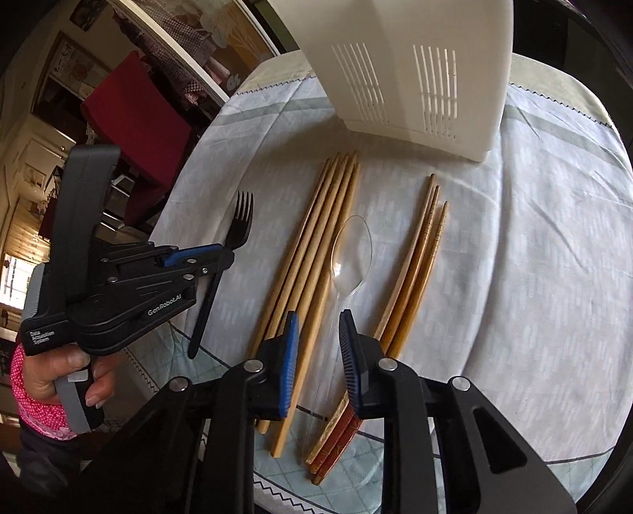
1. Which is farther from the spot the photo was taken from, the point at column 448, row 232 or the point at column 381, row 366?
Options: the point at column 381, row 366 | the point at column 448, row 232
the point at column 448, row 232
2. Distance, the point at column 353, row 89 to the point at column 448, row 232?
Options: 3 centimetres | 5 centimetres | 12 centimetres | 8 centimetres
12 centimetres
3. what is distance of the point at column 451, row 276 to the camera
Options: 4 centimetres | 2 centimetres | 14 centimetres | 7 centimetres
14 centimetres
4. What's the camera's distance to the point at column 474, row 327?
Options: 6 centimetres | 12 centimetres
12 centimetres
